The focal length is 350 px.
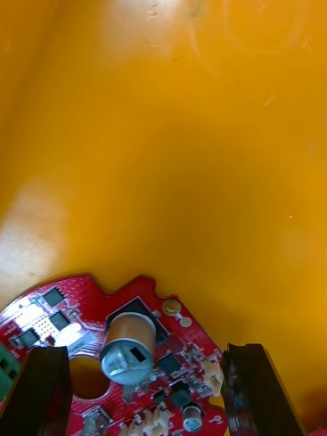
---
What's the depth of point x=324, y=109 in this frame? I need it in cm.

approximately 10.1 cm

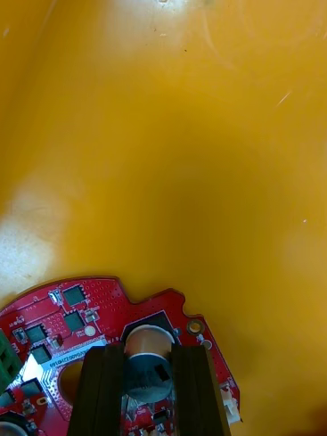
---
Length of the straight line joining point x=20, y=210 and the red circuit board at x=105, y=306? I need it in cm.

approximately 4.0 cm

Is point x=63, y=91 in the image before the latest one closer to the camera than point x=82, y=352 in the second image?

yes

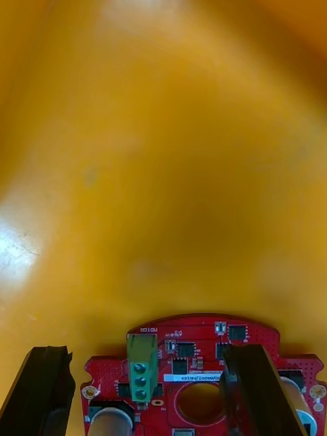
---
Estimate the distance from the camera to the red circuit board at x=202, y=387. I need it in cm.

approximately 14.1 cm

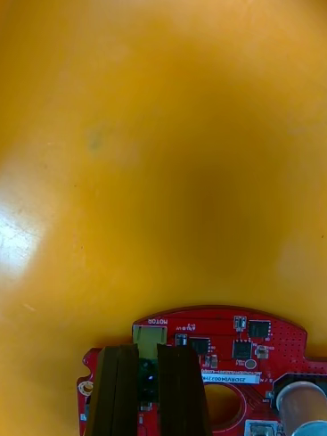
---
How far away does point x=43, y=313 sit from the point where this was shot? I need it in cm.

approximately 11.5 cm

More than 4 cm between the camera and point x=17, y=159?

yes

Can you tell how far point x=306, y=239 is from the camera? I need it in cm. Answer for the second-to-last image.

approximately 11.4 cm

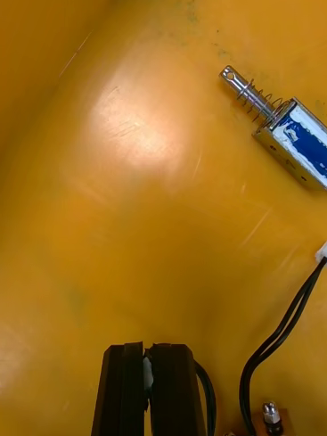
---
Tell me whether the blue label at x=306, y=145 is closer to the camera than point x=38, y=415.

yes

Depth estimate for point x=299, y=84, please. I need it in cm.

approximately 12.5 cm

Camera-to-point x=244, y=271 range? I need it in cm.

approximately 13.1 cm

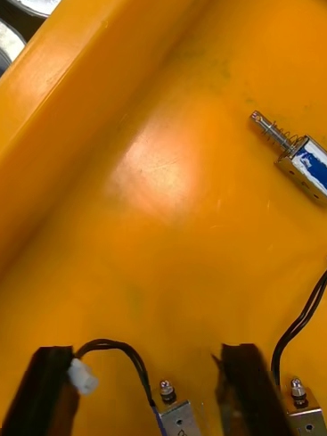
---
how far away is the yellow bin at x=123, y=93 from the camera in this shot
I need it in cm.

approximately 14.3 cm

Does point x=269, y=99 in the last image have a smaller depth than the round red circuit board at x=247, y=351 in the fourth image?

no

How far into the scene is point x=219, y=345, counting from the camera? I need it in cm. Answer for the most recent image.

approximately 16.2 cm

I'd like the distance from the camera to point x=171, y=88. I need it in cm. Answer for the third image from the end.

approximately 8.2 cm

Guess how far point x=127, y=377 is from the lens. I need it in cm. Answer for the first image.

approximately 10.7 cm

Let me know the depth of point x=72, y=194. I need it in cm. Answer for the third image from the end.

approximately 9.6 cm

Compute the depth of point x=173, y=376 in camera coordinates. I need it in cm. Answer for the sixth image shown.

approximately 16.1 cm

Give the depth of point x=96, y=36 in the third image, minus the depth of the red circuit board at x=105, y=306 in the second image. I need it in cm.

-2.7 cm

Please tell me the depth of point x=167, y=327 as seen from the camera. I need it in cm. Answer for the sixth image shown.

approximately 16.1 cm

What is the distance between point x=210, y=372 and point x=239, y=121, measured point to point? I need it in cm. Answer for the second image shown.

approximately 6.7 cm

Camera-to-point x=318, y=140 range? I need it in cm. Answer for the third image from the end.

approximately 8.7 cm

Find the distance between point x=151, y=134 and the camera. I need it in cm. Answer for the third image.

approximately 10.0 cm

